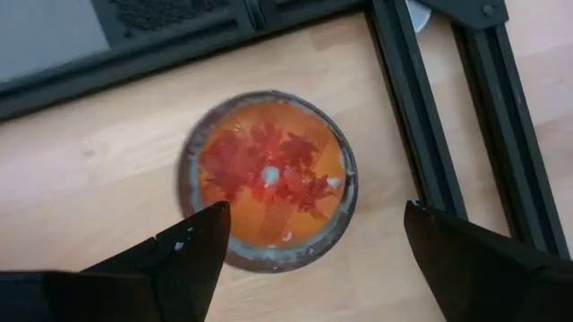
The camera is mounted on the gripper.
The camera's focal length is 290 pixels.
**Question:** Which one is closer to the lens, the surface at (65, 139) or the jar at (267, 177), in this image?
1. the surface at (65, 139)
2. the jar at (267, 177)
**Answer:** 2

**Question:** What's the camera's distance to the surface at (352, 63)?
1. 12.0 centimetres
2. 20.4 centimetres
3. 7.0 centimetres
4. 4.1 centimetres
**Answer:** 2

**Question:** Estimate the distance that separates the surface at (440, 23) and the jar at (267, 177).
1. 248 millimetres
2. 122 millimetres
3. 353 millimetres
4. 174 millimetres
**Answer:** 4

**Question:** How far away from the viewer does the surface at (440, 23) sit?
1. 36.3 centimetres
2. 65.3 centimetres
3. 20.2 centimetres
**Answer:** 3

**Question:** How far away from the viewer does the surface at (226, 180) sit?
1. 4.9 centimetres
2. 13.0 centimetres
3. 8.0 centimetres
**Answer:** 2

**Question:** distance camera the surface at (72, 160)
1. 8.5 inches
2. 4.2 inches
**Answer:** 1

